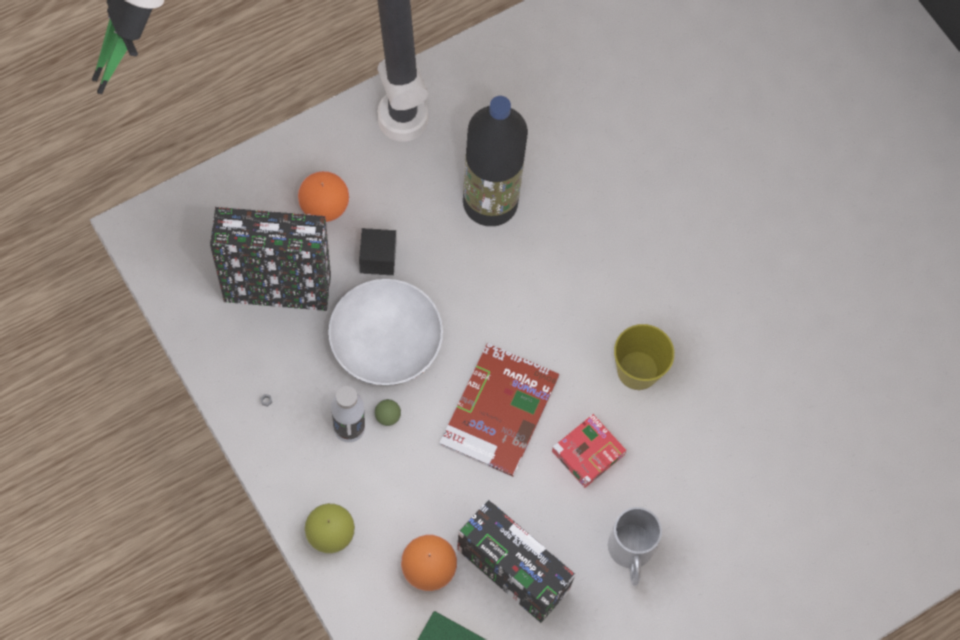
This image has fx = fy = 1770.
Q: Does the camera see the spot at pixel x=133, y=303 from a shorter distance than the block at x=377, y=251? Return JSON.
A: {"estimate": false}
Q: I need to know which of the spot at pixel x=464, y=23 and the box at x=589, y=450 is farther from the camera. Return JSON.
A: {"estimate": "spot at pixel x=464, y=23"}
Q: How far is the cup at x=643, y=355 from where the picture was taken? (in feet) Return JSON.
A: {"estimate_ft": 8.8}
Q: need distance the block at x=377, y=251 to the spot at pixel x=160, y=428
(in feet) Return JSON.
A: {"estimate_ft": 2.7}
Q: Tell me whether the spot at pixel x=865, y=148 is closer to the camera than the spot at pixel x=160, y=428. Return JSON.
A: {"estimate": true}
